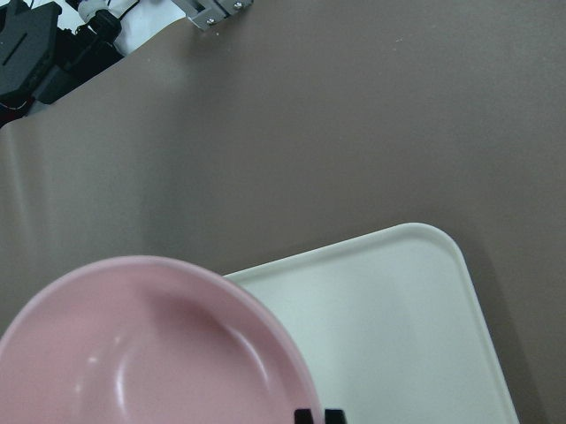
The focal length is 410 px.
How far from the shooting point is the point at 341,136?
348 millimetres

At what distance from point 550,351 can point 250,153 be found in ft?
0.912

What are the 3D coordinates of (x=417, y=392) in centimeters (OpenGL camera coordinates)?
(9.6, -13.1, -29.5)

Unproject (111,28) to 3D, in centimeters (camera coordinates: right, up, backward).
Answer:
(-24.0, 25.5, -57.0)

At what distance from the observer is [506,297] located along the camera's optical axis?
0.920 ft

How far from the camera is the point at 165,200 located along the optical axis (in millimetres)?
420

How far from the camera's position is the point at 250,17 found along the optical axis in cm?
40.3

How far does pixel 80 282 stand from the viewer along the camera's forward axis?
0.611ft

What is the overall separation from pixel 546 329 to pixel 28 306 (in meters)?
0.302

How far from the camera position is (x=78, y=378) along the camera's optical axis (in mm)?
199

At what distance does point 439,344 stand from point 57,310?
24.5 centimetres

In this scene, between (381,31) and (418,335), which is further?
(381,31)

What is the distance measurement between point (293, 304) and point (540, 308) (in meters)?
0.179

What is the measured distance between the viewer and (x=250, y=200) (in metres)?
0.377

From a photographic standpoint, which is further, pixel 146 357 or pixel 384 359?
pixel 384 359

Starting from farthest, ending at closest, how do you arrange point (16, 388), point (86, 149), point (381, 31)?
point (86, 149), point (381, 31), point (16, 388)

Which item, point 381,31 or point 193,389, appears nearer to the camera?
point 193,389

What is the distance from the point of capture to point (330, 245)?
13.36 inches

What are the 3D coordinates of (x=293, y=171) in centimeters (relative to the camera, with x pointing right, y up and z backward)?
(0.8, 3.5, -36.3)

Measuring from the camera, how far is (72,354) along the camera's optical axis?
197 mm

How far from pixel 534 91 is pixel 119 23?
1.757 ft

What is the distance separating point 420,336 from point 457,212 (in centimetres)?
9.5

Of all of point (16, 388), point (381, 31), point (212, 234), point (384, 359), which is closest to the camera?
point (16, 388)
